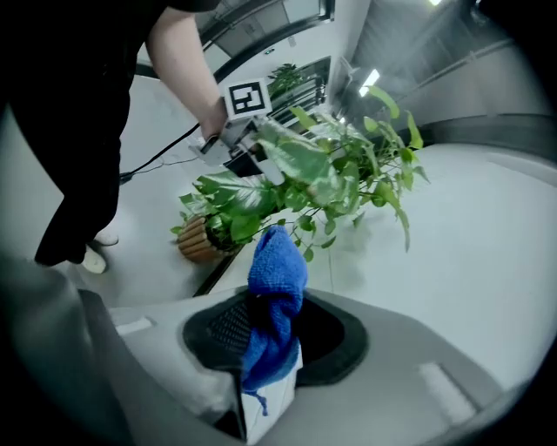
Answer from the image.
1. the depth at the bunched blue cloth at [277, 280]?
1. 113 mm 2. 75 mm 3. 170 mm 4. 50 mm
2.
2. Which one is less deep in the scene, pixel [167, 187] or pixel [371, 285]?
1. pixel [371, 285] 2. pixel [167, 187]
1.
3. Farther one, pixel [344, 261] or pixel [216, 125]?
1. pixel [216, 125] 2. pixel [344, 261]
2.
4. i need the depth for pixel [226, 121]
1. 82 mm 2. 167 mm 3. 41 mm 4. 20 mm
2.
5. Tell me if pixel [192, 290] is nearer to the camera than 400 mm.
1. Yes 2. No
2.
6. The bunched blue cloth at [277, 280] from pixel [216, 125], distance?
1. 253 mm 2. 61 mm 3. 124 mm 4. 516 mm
1.
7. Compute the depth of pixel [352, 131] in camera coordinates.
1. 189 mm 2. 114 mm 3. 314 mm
3.
